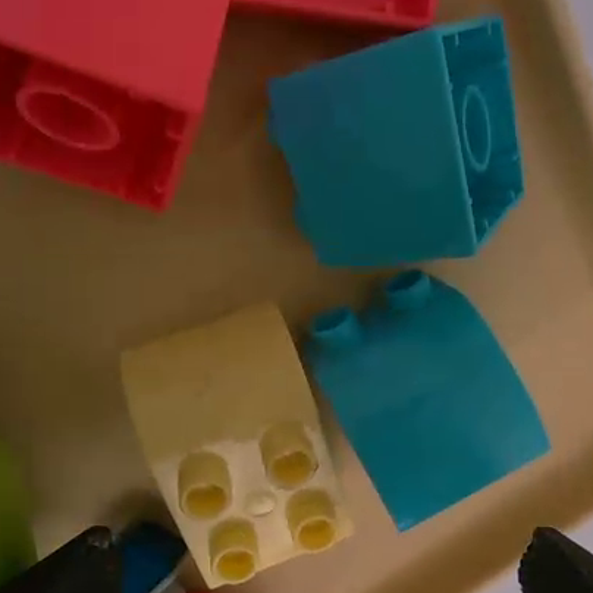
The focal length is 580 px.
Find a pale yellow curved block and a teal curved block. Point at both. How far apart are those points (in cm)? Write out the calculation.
Pale yellow curved block: at (219, 389), depth ~ 10.3 cm
Teal curved block: at (435, 399), depth ~ 10.2 cm
Gap across the image ~ 3.9 cm
Depth gap = 10.3 - 10.2 = 0.1 cm
Distance = sqrt(gap across the image**2 + depth gap**2) = sqrt(3.9**2 + 0.1**2) = 3.9 cm
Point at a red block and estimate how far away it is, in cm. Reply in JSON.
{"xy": [77, 84], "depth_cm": 7.0}
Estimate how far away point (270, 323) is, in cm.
10.8
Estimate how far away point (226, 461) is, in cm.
10.5
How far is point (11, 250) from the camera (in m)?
0.102
